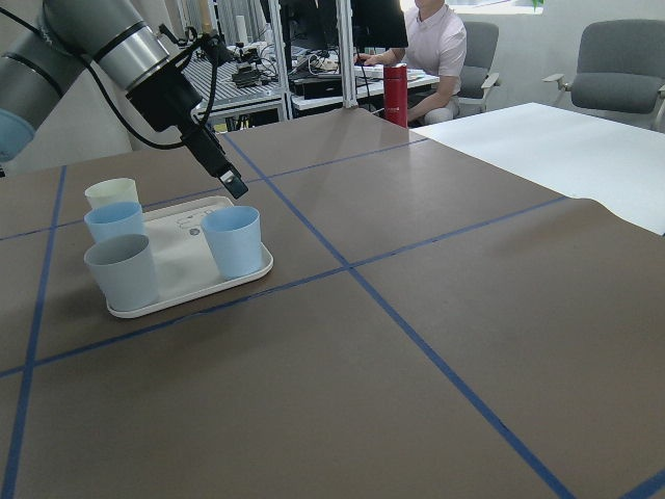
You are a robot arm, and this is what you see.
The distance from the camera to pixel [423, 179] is 90.5 centimetres.
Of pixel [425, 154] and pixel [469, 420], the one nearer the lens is pixel [469, 420].
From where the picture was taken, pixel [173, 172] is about 107.4 centimetres away.
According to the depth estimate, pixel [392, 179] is 91.9 centimetres from the camera.
